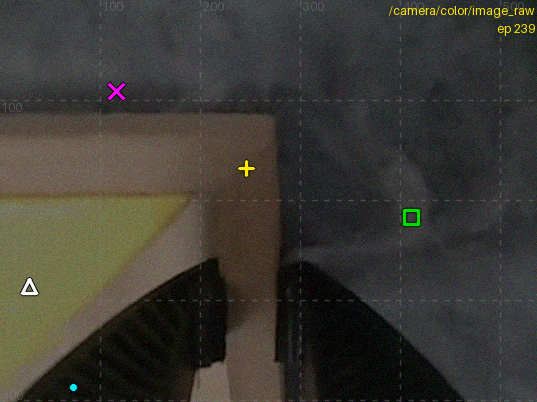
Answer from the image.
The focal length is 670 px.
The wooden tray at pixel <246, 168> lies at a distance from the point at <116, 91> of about 0.025 m.
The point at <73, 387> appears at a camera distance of 0.093 m.
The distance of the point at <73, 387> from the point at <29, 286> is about 0.038 m.
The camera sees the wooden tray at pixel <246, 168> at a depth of 0.110 m.
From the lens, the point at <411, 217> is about 0.121 m away.
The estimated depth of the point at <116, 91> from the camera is 0.112 m.
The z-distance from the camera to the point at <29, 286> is 0.126 m.
